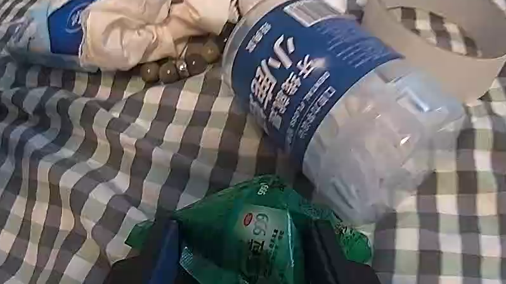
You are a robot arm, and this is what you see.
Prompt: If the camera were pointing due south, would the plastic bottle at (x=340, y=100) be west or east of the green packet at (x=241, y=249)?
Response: west

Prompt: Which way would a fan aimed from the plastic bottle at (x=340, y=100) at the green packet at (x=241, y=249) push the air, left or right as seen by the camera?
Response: left

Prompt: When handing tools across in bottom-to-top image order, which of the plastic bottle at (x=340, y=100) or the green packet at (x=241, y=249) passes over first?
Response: the green packet

